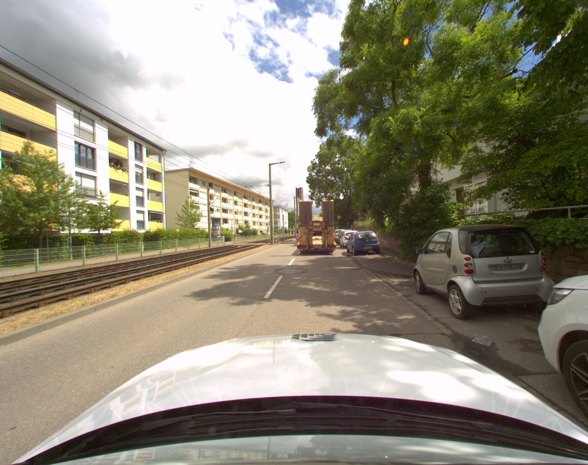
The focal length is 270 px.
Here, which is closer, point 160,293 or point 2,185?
point 160,293

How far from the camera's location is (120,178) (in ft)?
103

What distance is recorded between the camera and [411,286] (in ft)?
22.8

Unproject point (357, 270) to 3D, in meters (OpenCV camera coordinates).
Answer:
(2.44, 1.44, 10.24)

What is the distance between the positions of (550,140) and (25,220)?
25.7m

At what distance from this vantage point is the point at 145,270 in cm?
1382

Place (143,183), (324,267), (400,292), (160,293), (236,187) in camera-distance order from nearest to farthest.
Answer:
(400,292), (160,293), (324,267), (143,183), (236,187)

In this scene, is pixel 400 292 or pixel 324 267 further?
pixel 324 267

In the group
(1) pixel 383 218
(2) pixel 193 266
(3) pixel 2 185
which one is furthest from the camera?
(3) pixel 2 185

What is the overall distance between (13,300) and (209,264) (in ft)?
23.0

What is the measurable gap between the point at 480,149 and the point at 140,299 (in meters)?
8.89

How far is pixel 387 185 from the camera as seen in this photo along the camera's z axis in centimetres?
878

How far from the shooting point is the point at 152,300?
21.4 feet

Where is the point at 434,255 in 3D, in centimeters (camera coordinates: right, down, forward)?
(285, 46, 535)

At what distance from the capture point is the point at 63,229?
1972 cm

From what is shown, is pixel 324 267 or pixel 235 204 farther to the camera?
pixel 235 204

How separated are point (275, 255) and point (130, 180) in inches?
951

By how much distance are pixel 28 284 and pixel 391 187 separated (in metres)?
14.0

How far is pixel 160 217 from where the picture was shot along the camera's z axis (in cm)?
3935

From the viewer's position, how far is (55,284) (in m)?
10.8

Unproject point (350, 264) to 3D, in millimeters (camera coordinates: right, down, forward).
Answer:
(2578, 1413, 12143)

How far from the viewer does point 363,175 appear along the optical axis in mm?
10484

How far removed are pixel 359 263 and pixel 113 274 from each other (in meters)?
10.5
